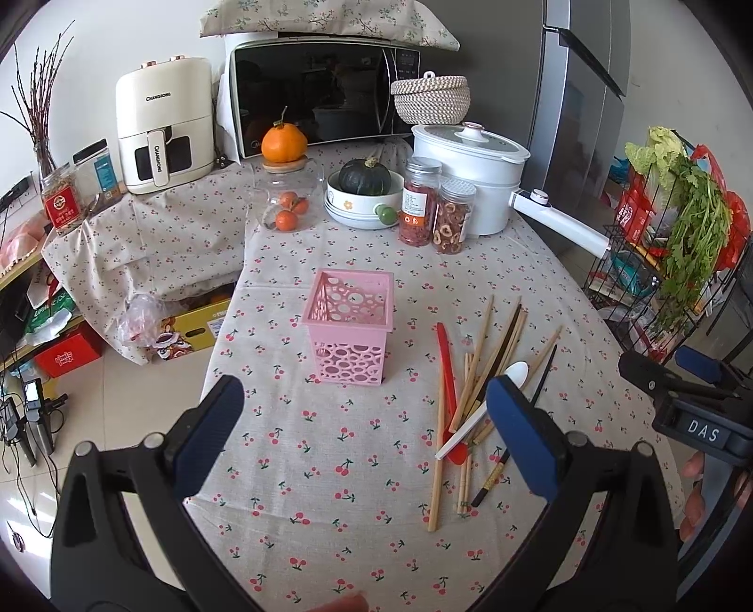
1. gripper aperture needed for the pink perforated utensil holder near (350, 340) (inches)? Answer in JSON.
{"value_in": 2.9}
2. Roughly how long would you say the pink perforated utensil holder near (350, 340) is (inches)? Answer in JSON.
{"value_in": 4.7}
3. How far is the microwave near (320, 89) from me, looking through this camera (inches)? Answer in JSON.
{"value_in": 19.5}
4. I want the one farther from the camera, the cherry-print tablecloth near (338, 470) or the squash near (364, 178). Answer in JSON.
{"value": "squash"}
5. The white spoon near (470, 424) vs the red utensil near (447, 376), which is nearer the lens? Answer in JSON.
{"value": "white spoon"}
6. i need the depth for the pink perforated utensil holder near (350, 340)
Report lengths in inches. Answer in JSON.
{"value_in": 9.8}
